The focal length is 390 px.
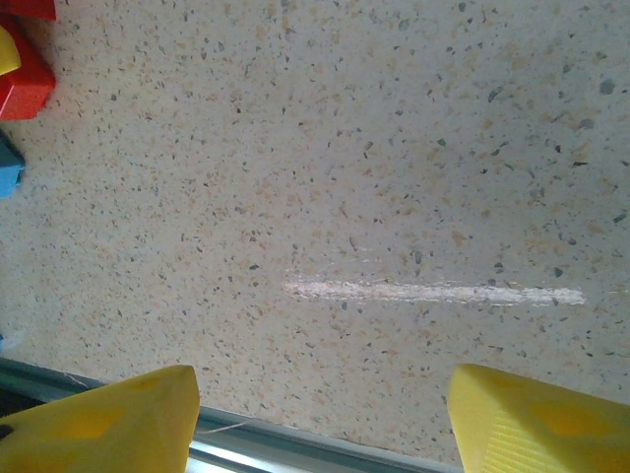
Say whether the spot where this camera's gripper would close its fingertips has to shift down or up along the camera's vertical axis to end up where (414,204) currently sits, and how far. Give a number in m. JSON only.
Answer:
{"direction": "up", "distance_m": 0.048}

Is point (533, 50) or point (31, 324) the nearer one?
point (533, 50)

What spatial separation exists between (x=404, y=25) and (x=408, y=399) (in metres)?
0.15

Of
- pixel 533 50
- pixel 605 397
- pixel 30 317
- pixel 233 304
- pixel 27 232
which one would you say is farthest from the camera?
pixel 30 317

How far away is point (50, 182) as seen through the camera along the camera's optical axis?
0.24 meters

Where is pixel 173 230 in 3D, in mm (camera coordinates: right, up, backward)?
(-76, 6, -204)

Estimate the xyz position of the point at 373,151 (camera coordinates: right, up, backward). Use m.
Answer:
(0.021, 0.033, -0.142)

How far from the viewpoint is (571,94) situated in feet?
0.36

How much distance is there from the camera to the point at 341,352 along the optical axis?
0.593 ft

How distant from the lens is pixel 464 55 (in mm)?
120

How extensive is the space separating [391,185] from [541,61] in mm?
59

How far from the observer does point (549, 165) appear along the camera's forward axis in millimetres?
119

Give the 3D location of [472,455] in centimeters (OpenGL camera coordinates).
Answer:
(3.3, -4.5, -8.0)

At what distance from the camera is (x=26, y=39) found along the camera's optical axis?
20.6 cm

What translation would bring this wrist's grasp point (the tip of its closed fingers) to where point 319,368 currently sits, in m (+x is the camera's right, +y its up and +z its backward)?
(0.000, -0.028, -0.097)

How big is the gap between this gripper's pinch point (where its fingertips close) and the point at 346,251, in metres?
0.08

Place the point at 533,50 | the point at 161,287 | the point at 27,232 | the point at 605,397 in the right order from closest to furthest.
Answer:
the point at 533,50 → the point at 605,397 → the point at 161,287 → the point at 27,232

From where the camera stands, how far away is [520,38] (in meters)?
0.11

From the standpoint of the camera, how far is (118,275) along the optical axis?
240 millimetres

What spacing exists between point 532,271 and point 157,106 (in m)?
0.17

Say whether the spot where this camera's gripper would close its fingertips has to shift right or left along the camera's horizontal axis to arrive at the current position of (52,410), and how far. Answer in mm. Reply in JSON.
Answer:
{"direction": "left", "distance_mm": 48}

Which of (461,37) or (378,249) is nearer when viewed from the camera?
(461,37)

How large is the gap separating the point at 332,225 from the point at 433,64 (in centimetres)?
7.0

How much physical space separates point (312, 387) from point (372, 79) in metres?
0.15

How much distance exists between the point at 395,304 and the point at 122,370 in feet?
0.72

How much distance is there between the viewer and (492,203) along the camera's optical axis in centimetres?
13.0

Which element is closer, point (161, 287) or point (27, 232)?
point (161, 287)
